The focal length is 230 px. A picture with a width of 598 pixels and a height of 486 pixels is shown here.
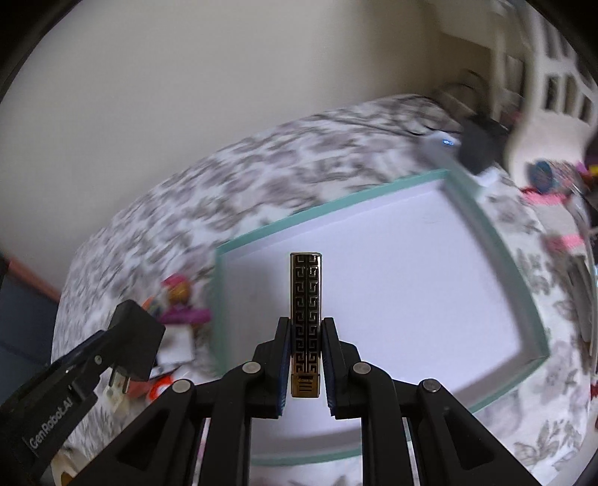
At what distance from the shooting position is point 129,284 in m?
0.333

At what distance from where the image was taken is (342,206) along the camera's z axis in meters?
0.239

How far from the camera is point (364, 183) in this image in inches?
10.70

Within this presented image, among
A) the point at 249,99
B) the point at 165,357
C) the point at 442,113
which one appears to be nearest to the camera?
the point at 165,357

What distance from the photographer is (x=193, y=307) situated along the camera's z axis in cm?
26.3

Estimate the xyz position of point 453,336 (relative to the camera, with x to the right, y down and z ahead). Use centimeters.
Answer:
(13.1, 6.4, 16.3)

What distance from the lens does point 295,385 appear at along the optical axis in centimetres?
10.9

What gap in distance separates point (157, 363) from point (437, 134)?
0.450m

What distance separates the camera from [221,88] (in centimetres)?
34.6

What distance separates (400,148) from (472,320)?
0.828ft

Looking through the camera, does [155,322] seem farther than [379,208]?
No

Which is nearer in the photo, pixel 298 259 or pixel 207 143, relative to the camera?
pixel 298 259

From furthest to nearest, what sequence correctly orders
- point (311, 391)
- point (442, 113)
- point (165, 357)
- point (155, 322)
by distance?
point (442, 113)
point (165, 357)
point (155, 322)
point (311, 391)

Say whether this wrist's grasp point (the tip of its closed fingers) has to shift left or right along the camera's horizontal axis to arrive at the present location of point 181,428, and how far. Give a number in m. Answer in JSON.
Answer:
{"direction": "left", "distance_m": 0.036}

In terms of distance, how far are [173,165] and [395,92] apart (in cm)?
55.0

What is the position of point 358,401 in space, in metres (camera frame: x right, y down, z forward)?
(0.018, 0.046, 0.065)

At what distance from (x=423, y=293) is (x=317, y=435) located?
0.521 ft

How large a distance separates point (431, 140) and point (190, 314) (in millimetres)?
371

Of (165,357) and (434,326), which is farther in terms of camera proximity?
(165,357)

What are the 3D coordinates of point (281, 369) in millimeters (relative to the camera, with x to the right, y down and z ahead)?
(-8, 39, 78)

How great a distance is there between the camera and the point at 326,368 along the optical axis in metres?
0.086

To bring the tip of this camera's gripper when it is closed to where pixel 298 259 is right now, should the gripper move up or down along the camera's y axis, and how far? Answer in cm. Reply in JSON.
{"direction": "up", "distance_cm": 3.9}

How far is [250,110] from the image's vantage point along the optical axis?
0.398 meters

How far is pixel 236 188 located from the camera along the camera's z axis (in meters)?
0.345

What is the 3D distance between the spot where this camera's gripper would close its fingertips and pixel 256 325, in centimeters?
11.1

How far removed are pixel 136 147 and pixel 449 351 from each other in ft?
2.256

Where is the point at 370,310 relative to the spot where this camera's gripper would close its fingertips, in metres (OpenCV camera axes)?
(0.060, 0.005, 0.070)
